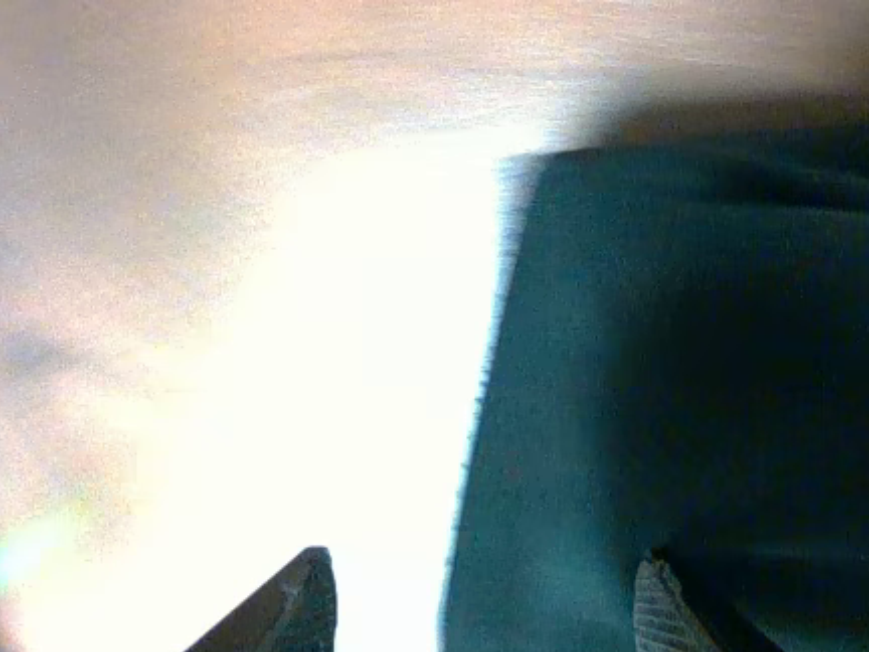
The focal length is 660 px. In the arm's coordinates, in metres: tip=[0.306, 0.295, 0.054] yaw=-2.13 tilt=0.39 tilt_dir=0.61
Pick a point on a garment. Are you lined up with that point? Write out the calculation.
Garment: pixel (809, 395)
Going straight down, the gripper lands at: (578, 444)
Gap right in the image ≈ 0.045 m
Gap up in the image ≈ 0.018 m
Image right, in the arm's axes = (cos(yaw), sin(yaw)) = (cos(-2.13), sin(-2.13)) = (-0.531, -0.848)
Image up, in the arm's axes = (-sin(yaw), cos(yaw)) = (0.848, -0.531)
Move = gap right × image right + gap up × image up = 0.045 × (-0.531, -0.848) + 0.018 × (0.848, -0.531) = (-0.009, -0.048) m
Target = tip + move = (0.306, 0.295) + (-0.009, -0.048) = (0.297, 0.247) m
Distance to move = √((-0.009)² + (-0.048)²) = 0.049 m
Lined up (within 0.02 m)? 0.049 ≥ 0.02, so no
